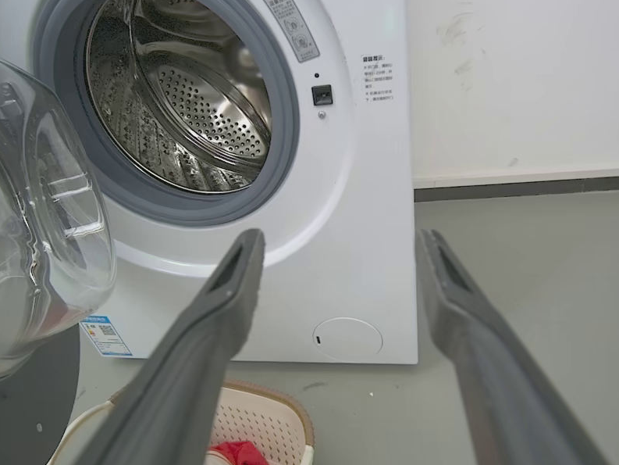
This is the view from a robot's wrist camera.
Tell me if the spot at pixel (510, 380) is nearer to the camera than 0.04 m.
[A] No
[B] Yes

A

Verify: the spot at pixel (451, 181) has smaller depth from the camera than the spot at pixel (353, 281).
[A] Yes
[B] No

B

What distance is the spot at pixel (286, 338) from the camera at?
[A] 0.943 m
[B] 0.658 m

B

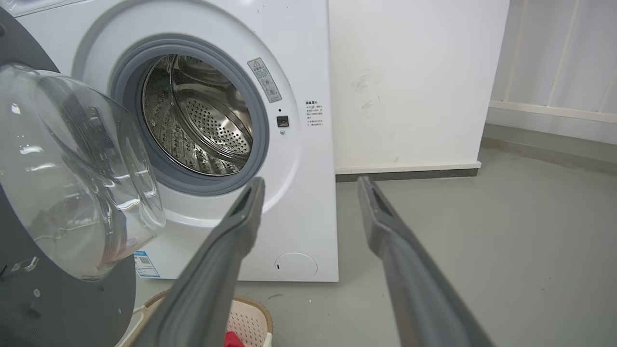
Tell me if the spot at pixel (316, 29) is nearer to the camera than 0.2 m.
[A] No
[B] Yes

A

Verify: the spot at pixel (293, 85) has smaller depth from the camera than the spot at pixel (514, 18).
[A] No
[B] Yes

B

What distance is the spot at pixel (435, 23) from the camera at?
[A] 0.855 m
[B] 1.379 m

A

